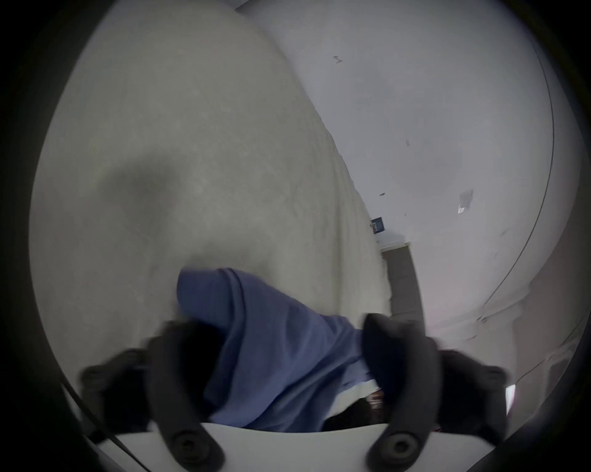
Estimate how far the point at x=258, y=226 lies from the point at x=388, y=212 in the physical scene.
Just about 1444 millimeters.
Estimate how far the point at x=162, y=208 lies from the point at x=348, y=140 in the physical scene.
Just about 1150 millimeters.
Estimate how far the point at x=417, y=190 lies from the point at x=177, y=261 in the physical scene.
Just about 1515 millimeters.
